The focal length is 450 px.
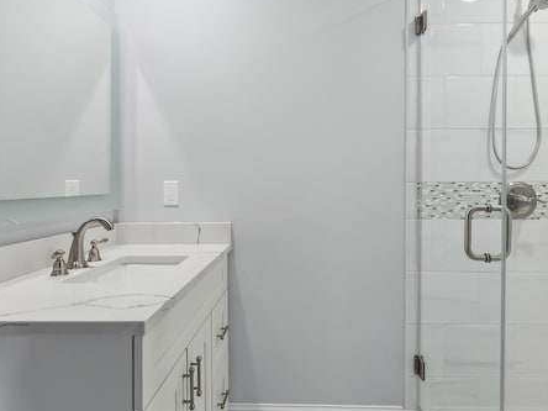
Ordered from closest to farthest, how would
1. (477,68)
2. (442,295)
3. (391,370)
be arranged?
1. (477,68)
2. (442,295)
3. (391,370)

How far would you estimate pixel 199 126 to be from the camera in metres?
2.17

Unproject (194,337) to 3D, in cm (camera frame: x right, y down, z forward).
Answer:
(-26, 43, 148)

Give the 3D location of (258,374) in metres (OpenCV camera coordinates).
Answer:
(-0.07, 0.82, 2.20)

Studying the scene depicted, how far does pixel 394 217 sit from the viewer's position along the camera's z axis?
213 cm

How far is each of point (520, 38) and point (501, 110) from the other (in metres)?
0.45

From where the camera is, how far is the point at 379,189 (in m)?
2.13

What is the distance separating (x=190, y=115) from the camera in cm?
217

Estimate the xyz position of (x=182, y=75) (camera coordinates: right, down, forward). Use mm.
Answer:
(-443, -628, 2156)

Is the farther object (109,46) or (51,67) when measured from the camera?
(109,46)

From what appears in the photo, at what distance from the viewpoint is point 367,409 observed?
2.18 metres

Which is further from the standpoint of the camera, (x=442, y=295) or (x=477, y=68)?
(x=442, y=295)

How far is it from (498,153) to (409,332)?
42.9 inches

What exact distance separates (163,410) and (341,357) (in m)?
1.21

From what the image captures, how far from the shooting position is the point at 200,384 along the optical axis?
1.56 meters

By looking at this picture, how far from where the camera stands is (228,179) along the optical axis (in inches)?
85.4

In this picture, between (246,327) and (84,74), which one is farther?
(246,327)

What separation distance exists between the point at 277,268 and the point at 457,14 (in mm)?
1346

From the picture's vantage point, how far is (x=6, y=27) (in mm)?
1384

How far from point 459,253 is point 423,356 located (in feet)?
2.14

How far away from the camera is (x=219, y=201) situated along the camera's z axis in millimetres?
2180

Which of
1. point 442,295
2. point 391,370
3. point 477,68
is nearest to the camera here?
point 477,68

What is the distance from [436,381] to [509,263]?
0.59 metres
